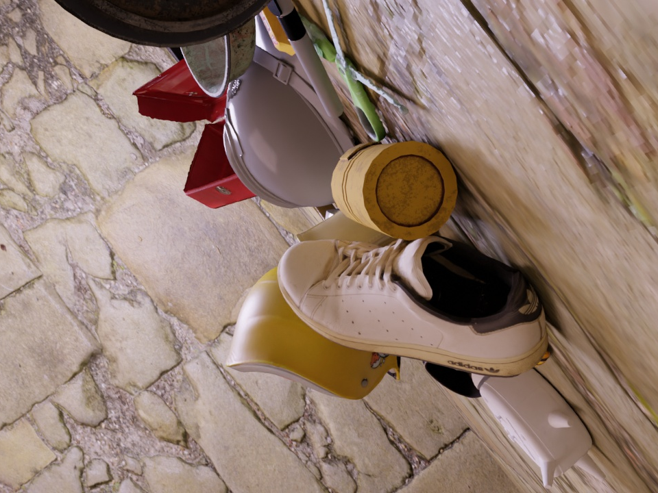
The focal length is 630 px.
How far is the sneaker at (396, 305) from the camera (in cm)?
50.4
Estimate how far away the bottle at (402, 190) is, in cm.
51.3
